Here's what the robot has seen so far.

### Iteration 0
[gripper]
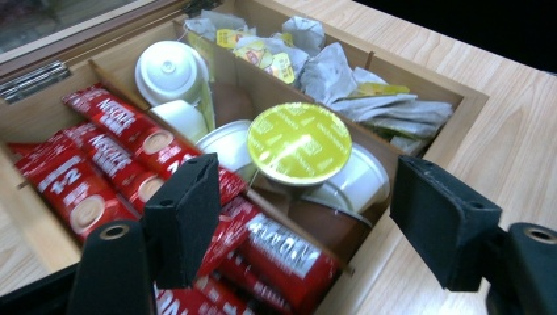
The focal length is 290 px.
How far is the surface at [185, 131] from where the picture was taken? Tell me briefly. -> About 0.183 metres.

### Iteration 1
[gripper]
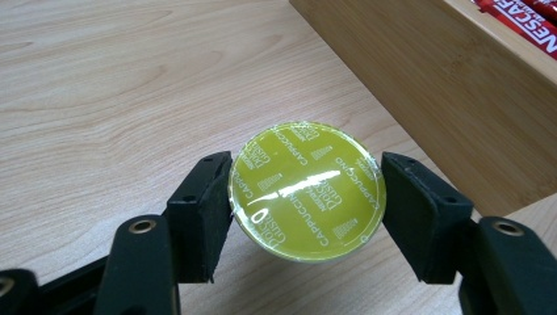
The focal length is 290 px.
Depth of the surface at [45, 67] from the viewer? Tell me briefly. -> The depth is 0.185 metres.
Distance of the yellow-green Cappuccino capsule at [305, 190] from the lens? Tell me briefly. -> The camera is 0.081 metres from the yellow-green Cappuccino capsule at [305, 190].
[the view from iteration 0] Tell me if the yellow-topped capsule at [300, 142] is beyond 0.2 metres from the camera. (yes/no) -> no
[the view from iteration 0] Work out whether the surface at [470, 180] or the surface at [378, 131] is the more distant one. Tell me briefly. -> The farther one is the surface at [470, 180].
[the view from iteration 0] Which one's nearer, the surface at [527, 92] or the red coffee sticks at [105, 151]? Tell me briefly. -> Going with the red coffee sticks at [105, 151].
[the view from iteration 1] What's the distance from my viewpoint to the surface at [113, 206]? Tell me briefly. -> 0.143 metres.
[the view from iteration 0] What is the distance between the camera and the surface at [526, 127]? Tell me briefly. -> 0.265 metres.
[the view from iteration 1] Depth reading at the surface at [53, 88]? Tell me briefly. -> It's about 0.177 metres away.
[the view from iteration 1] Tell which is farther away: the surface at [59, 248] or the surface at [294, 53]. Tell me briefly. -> The surface at [294, 53].
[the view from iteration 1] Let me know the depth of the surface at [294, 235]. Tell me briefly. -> I'd say 0.074 metres.
